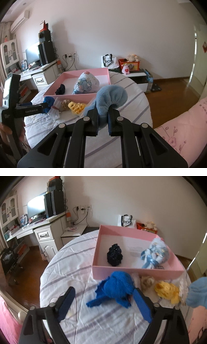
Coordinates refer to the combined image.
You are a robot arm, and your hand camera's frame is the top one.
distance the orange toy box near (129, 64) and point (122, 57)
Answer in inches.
Straight line: 9.7 in.

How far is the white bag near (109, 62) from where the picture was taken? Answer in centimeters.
It's about 132.4 cm away.

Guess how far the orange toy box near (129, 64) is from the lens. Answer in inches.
Roughly 50.4 in.

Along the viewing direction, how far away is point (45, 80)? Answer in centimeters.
Close to 100.7 cm.

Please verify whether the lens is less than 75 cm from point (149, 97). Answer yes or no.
no

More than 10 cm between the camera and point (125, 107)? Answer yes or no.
yes

